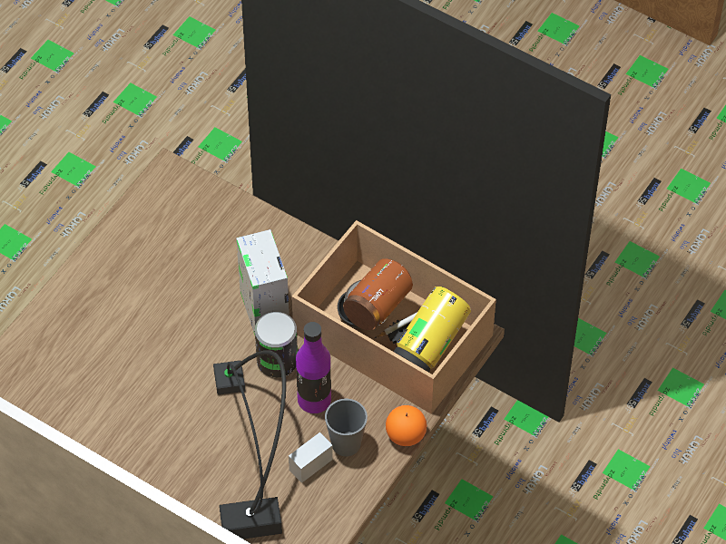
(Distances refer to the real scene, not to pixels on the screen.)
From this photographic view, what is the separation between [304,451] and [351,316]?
0.262 metres

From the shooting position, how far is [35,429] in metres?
3.831

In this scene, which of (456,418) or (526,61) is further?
(456,418)

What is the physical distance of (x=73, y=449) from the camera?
12.502 ft

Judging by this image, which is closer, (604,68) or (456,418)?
(456,418)

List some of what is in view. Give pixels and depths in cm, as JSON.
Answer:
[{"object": "box", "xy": [261, 276], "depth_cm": 414.7}, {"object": "bottle", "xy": [313, 372], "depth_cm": 407.9}]

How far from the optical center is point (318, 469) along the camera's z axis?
4.126m

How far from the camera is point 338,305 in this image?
4.279 meters

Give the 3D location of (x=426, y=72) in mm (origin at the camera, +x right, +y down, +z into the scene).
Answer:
(118, -369, 4369)

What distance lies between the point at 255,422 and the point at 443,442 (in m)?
0.913

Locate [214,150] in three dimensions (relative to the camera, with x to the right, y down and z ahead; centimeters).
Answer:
(-34.1, -27.8, 544.4)

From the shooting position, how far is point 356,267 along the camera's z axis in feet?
14.318

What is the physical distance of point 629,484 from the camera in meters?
4.964

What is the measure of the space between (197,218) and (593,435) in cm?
109.5

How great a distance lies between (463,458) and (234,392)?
91.6 cm

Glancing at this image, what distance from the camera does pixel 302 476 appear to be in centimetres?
410.0

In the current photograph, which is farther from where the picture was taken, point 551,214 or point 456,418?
point 456,418

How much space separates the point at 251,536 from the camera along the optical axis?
13.285ft
